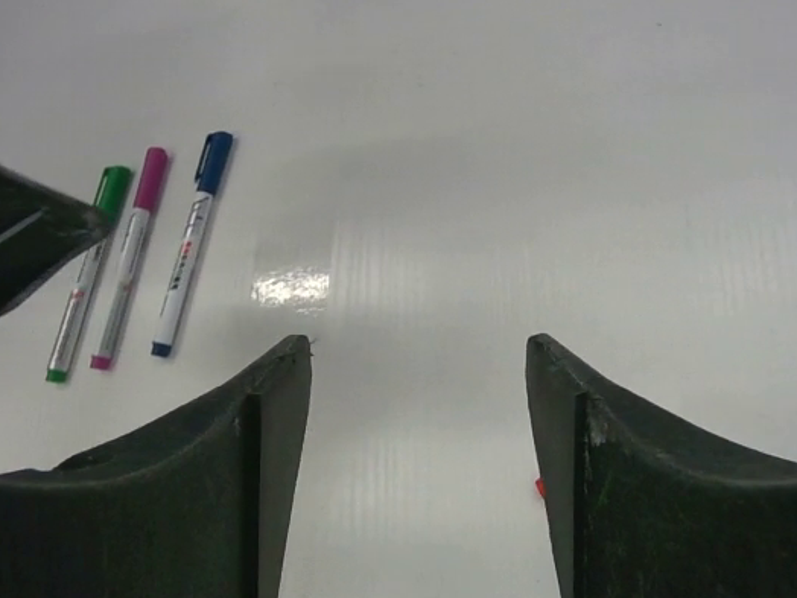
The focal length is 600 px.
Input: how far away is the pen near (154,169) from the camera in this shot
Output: 0.375 metres.
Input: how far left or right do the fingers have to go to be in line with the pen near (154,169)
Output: 0.168 metres left.
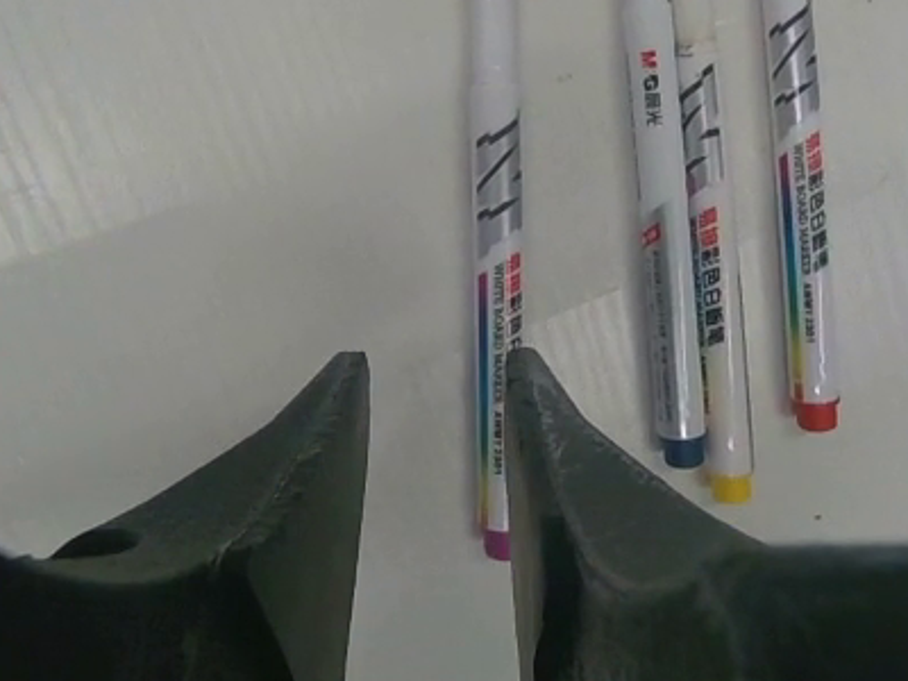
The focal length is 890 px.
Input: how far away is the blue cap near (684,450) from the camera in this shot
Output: 0.190 metres.
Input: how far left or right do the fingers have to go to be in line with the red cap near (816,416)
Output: 0.082 metres right.
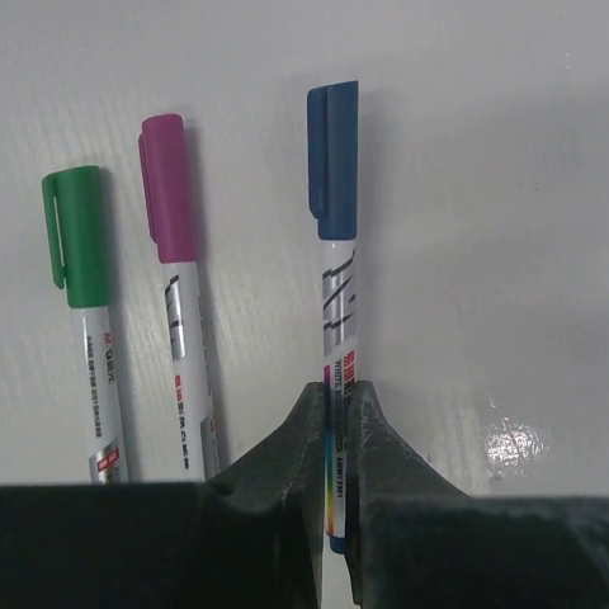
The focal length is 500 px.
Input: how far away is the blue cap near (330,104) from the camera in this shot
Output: 0.129 metres.
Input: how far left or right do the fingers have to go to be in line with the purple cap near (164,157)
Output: 0.050 metres left.
